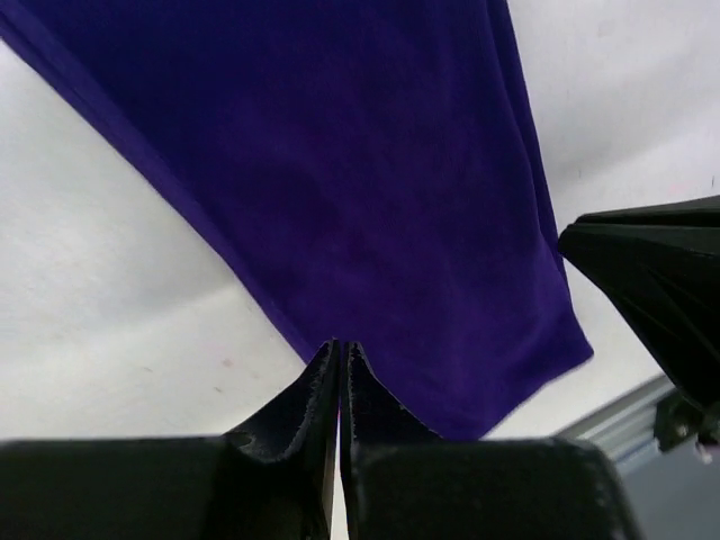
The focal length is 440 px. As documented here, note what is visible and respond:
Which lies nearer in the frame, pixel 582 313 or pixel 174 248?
pixel 174 248

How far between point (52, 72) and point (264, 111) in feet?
0.209

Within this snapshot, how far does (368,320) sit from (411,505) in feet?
0.594

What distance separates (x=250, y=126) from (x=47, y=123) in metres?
0.062

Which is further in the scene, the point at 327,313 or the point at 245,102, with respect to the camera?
the point at 327,313

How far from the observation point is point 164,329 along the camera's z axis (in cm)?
18.1

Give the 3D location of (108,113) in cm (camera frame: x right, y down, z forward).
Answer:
(-8.4, -5.2, 14.1)

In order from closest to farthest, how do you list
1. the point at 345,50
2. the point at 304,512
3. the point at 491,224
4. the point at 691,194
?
the point at 304,512 → the point at 345,50 → the point at 491,224 → the point at 691,194

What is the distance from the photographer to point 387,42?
159 millimetres

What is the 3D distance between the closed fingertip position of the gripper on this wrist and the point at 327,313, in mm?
55

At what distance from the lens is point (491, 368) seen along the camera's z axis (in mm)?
255

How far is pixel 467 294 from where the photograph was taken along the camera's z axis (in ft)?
0.741

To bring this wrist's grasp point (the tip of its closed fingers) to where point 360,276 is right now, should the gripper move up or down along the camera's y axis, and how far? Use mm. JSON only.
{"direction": "up", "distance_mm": 23}

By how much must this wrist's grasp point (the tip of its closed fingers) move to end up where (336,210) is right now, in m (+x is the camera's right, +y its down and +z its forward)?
(-0.005, -0.051, 0.035)

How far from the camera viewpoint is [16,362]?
0.166 m

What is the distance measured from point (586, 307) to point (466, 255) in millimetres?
116

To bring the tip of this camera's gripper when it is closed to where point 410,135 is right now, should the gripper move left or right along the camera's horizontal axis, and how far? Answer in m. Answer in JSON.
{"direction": "right", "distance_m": 0.026}

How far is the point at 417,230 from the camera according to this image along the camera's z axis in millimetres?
201

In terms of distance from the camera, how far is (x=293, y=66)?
0.152 m

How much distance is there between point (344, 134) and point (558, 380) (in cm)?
23.5

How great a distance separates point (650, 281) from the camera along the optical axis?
147mm

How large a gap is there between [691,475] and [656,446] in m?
0.119

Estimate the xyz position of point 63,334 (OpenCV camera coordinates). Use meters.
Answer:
(-0.117, 0.024, 0.167)

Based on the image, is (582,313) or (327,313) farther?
(582,313)

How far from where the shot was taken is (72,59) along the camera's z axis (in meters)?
0.131

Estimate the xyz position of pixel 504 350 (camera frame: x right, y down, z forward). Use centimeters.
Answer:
(7.9, 4.4, 25.1)

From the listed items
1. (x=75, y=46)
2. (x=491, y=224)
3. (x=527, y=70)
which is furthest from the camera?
(x=491, y=224)
